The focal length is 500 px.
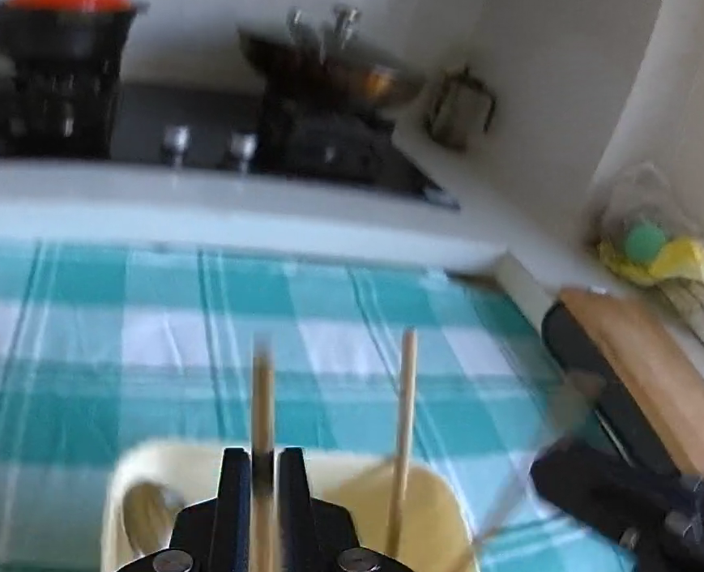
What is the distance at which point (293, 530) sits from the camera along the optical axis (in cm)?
8.4

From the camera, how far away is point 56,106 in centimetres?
59.4

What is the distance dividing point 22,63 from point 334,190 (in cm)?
49.3

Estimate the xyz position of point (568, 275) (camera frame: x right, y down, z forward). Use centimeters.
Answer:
(33.5, -2.2, 72.2)

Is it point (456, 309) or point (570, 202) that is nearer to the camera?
point (456, 309)

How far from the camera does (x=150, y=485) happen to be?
0.612 feet

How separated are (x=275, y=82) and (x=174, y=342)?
47.5 cm

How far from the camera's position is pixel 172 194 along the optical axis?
1.724 feet

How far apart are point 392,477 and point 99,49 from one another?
0.683 meters

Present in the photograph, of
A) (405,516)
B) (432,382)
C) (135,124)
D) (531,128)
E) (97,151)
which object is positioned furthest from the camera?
(531,128)

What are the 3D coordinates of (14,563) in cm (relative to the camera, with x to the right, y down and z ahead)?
(-19.7, 16.6, 21.5)

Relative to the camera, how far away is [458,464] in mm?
418

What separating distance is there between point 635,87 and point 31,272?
941 mm

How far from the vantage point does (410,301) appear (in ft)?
1.979

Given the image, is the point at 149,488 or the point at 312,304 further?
the point at 312,304

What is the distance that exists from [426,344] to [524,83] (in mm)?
713

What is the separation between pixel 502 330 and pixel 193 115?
1.881 ft

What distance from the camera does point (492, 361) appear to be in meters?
0.569

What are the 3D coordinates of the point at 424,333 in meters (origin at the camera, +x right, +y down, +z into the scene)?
(0.082, 0.052, 0.564)

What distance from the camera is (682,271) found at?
0.709m

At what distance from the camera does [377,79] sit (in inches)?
27.66

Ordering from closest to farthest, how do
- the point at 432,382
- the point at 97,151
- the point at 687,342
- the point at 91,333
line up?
the point at 91,333 < the point at 432,382 < the point at 97,151 < the point at 687,342

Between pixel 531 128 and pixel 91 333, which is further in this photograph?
pixel 531 128
